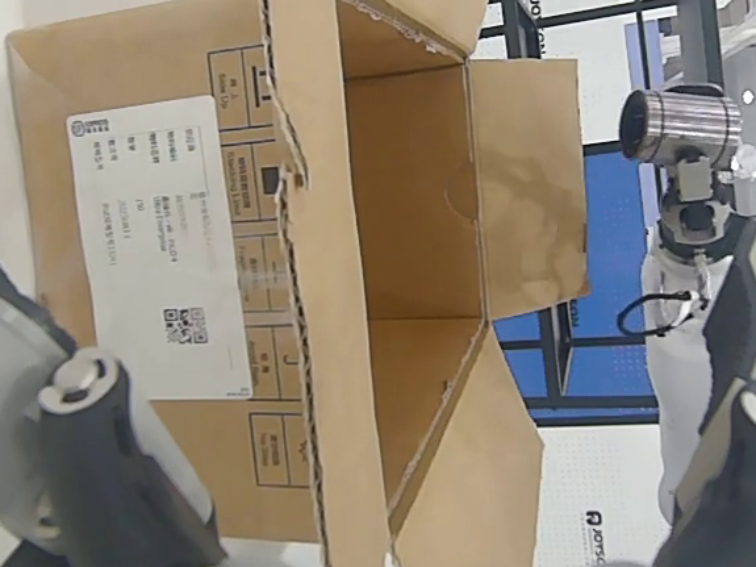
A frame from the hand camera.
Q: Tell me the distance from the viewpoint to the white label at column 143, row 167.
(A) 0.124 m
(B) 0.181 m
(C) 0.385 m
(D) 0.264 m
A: D
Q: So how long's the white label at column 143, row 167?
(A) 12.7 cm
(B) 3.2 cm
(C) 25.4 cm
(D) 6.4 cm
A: A
